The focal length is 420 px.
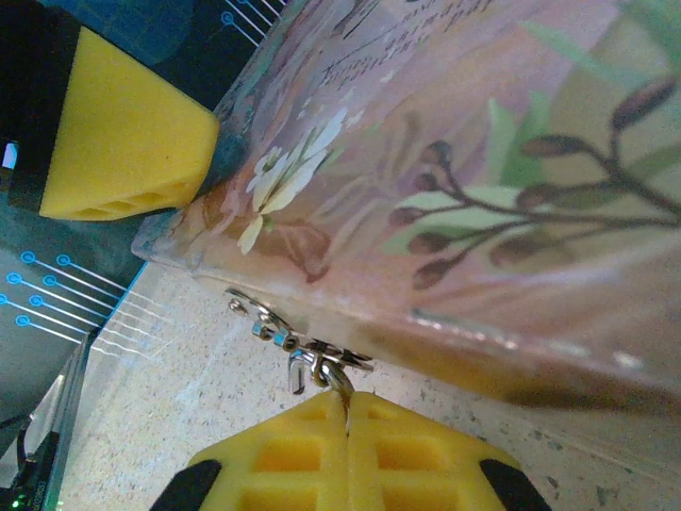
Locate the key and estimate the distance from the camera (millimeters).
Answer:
[339, 382], 93 millimeters

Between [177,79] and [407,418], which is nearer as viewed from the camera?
[407,418]

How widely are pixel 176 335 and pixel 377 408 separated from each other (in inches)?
12.01

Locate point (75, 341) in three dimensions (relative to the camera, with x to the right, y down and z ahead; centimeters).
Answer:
(-42.5, 12.9, 65.6)

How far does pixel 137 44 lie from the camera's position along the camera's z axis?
22.67 inches

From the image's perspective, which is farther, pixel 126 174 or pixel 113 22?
pixel 113 22

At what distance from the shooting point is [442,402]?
131 mm

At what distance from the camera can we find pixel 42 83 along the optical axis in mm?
126

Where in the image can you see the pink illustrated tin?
[480, 160]

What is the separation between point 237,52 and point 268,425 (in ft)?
2.204

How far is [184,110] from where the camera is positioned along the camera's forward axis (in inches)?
4.24

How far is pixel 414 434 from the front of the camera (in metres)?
0.072

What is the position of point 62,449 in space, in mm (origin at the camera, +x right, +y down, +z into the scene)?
(-289, 196, 426)

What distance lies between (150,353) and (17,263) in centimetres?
37.3

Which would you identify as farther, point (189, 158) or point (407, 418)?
point (189, 158)

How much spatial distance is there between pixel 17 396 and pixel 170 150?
2.456 feet

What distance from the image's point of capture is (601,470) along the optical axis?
0.092 meters

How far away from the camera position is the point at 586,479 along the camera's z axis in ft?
0.305

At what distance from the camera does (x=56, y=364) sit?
2.148ft
